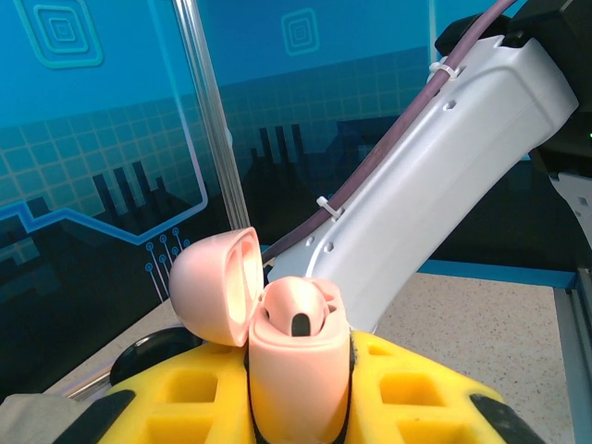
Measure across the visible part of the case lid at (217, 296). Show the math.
Real size ≈ 2.2 cm
Endpoints: (210, 237), (224, 344)
Size in pixels = √((224 − 210)² + (344 − 237)²) = 108 px
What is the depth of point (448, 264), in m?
0.725
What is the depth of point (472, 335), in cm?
52.3
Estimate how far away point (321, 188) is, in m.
0.815
